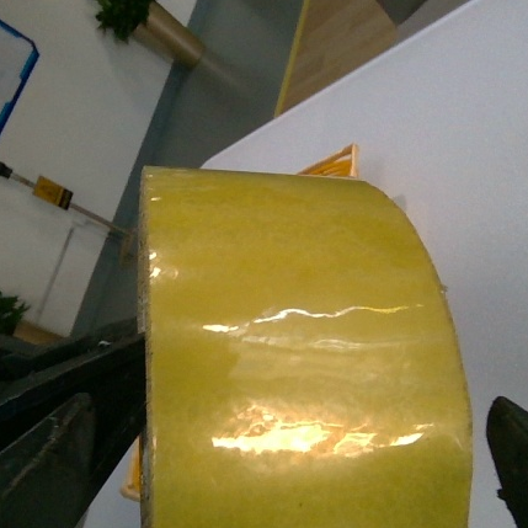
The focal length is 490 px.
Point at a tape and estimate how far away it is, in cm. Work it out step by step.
Location: (288, 380)
Opposite edges: (147, 378), (464, 378)
Span in pixels = 464 − 147 = 317 px
True span ≈ 5.5 cm
Depth = focal length × true span / span in pixels = 490 × 5.5 / 317 = 8.5 cm
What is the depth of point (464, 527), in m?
0.083
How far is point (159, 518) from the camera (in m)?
0.076
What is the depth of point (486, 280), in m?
0.401
